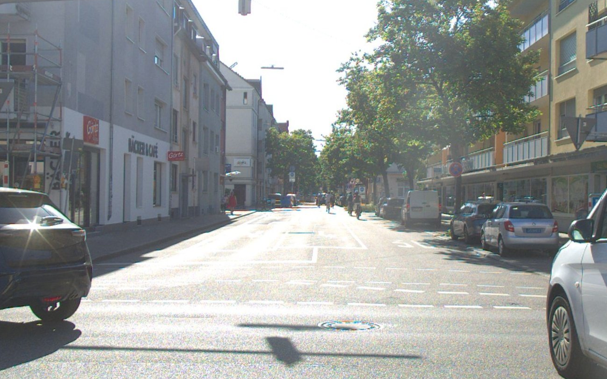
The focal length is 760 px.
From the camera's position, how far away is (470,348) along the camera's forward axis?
750cm

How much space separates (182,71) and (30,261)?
36.0 m

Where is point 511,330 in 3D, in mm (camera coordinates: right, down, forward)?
(2382, 1537, 8622)

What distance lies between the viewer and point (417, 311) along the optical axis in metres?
10.0

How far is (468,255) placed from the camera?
21738 mm

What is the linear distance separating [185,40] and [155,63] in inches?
299

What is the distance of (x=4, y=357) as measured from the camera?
6946 mm

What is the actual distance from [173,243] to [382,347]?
1981cm

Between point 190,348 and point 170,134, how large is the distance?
3248 centimetres

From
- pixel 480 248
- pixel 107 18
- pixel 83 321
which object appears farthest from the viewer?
pixel 107 18

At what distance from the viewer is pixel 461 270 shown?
16.9 meters

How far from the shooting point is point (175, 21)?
39.1 meters

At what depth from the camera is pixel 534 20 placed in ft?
140

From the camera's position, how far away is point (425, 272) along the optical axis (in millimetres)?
16129

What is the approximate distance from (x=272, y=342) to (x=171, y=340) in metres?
1.05

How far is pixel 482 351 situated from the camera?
7363 millimetres

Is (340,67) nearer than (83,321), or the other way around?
(83,321)

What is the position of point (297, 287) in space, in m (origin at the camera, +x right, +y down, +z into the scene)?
(-0.10, 1.59, 12.92)

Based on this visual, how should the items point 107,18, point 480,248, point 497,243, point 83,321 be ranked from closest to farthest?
point 83,321 → point 497,243 → point 480,248 → point 107,18

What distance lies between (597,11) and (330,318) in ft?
67.9

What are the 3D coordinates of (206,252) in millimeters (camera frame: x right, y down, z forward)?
(-2793, 1732, 21803)

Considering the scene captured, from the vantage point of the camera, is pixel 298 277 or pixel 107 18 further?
pixel 107 18

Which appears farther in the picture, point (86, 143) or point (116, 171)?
point (116, 171)
